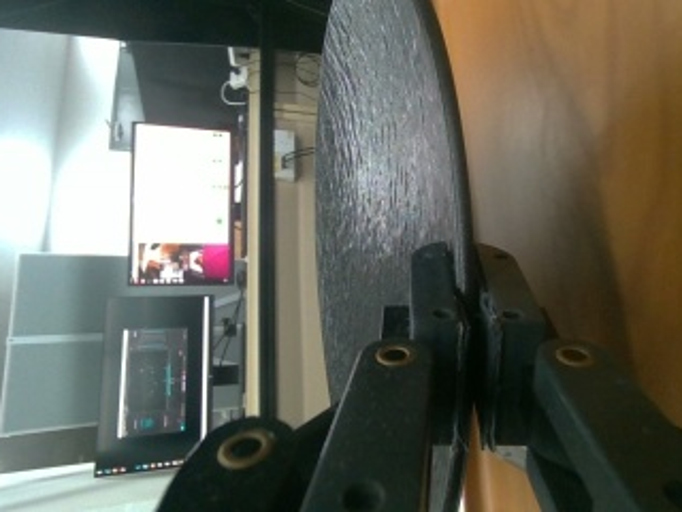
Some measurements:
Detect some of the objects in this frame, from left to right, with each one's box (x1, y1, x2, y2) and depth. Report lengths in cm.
- computer monitor: [94, 297, 213, 478], 163.7 cm
- computer monitor: [128, 124, 234, 286], 173.4 cm
- white power outlet: [228, 47, 251, 66], 167.6 cm
- white power outlet: [275, 130, 296, 181], 156.7 cm

